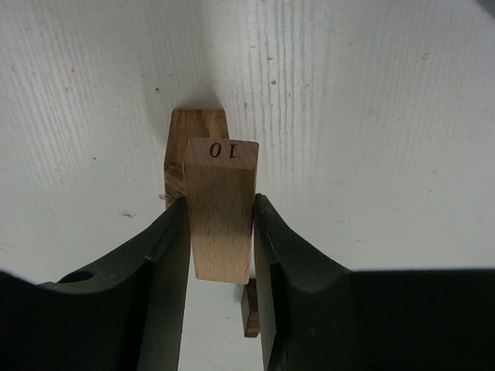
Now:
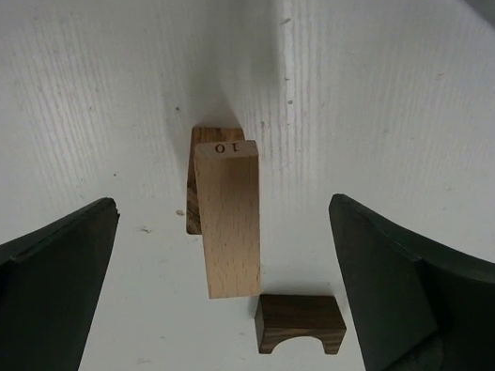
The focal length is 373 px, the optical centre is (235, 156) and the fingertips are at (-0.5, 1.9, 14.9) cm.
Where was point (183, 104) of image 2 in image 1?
[163, 85]
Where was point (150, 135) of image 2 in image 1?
[130, 117]
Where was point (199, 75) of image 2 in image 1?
[179, 54]
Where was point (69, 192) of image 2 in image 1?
[48, 176]
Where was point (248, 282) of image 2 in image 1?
[236, 273]
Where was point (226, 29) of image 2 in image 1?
[206, 6]
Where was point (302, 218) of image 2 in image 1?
[287, 201]
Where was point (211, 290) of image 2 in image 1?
[198, 273]
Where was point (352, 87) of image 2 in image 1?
[337, 67]
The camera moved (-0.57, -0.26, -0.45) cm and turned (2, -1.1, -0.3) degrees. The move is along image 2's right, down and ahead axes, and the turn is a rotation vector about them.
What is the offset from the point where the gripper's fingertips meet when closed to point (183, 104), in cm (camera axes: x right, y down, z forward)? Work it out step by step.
In image 1: (163, 85)
Lens distortion: small
Corrected for the turn = (163, 85) rotated by (-2, 1.1, 0.3) degrees = (171, 98)
Disparity in x = 171 - 183 = -12 px
Pixels from centre = 171 - 235 = -64 px
Depth = (focal length × move right - pixels from centre × move ahead) / disparity = (373 × (-0.57) - (-64) × (-0.45)) / (-12) = (-212.61 - 28.8) / (-12) = -241.41 / (-12) = 20.1 cm
Right of the camera = (x - centre x) × depth / focal length = (183 - 235) × 20.1 / 373 = -2.8 cm
Down from the camera = (y - centre y) × depth / focal length = (104 - 156) × 20.1 / 373 = -2.8 cm
Offset = (right, down, depth) - fingertips = (-2.8, -2.8, 20.1) - (-0.5, 1.9, 14.9) = (-2.3, -4.7, 5.2) cm
Between the fingers? no
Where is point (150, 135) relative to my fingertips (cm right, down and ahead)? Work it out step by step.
In image 1: (130, 117)
Lens distortion: small
Corrected for the turn = (130, 117) rotated by (-2, 1.1, 0.3) degrees = (138, 130)
Disparity in x = 138 - 150 = -12 px
Pixels from centre = 138 - 235 = -97 px
Depth = (focal length × move right - pixels from centre × move ahead) / disparity = (373 × (-0.57) - (-97) × (-0.45)) / (-12) = (-212.61 - 43.65) / (-12) = -256.26 / (-12) = 21.4 cm
Right of the camera = (x - centre x) × depth / focal length = (150 - 235) × 21.4 / 373 = -4.9 cm
Down from the camera = (y - centre y) × depth / focal length = (135 - 156) × 21.4 / 373 = -1.2 cm
Offset = (right, down, depth) - fingertips = (-4.9, -1.2, 21.4) - (-0.5, 1.9, 14.9) = (-4.4, -3.1, 6.5) cm
Between the fingers? no
